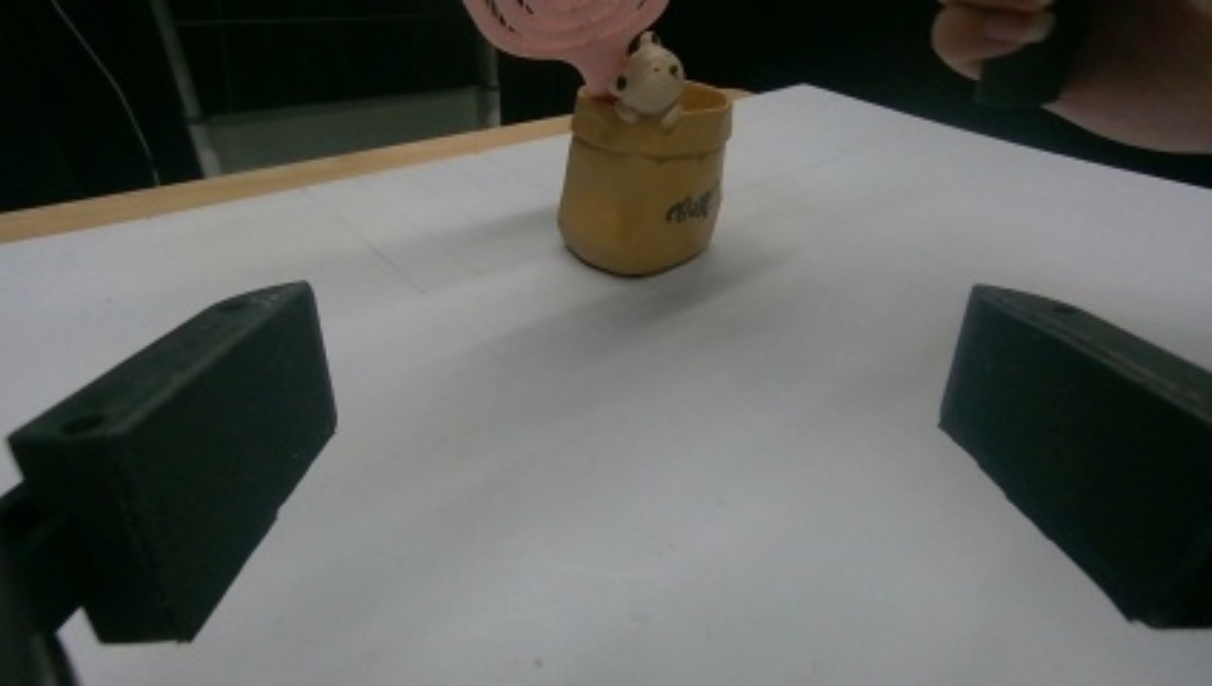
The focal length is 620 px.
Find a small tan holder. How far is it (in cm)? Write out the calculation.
Position in the image: (644, 170)
Edges: (629, 276), (652, 117)
Size in the image = √((652 - 629)² + (276 - 117)²) = 161 px
Actual size ≈ 7.3 cm
Distance = focal length × actual size / size in the image = 620 × 7.3 / 161 = 28.1 cm
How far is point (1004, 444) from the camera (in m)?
0.085
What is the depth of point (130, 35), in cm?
125.8
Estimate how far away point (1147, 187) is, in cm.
46.9
